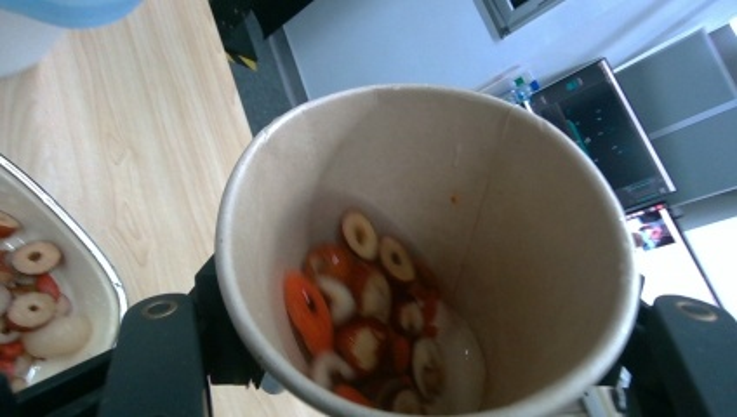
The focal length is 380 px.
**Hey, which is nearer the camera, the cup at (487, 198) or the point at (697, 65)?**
the cup at (487, 198)

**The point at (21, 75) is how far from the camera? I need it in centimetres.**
around 31.3 cm

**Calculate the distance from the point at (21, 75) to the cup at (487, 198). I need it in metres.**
around 0.396 m

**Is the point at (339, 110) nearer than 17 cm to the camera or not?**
yes

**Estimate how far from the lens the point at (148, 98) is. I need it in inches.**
around 15.9 in

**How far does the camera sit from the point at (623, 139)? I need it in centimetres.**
around 150.7 cm

